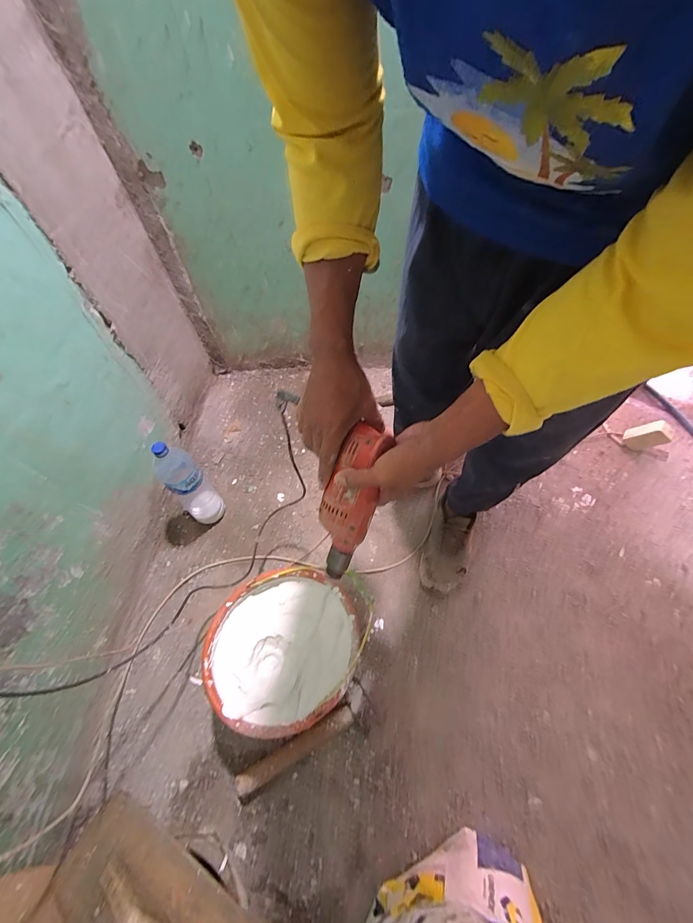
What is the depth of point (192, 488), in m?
0.883
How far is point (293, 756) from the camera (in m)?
0.719
